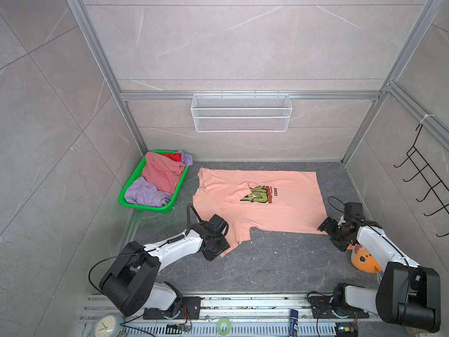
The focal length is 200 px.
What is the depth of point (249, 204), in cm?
103.8
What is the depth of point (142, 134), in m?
1.123
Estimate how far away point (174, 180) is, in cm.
104.0
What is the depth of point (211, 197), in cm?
106.1
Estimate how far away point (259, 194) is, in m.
1.078
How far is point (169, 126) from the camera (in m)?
1.076
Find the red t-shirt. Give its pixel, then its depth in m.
(177, 157), 1.077 m
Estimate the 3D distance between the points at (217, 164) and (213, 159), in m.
0.079
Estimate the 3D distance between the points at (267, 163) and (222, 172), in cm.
28.0
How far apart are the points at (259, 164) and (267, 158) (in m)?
0.074
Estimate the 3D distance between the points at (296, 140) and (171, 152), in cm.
69.6
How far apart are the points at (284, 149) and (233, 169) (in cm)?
32.1
